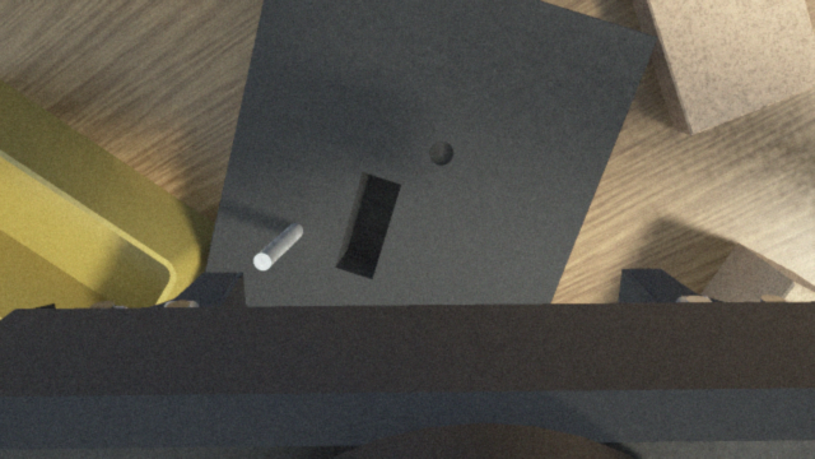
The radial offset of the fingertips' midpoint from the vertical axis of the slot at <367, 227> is 3.3 centimetres.
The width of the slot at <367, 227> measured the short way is 1.6 centimetres.
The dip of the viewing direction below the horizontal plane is 73 degrees.
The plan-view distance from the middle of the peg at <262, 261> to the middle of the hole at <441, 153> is 6.6 centimetres.
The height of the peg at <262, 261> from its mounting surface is 3.9 centimetres.
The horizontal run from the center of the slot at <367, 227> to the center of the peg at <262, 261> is 2.9 centimetres.
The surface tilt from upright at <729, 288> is 0 degrees.
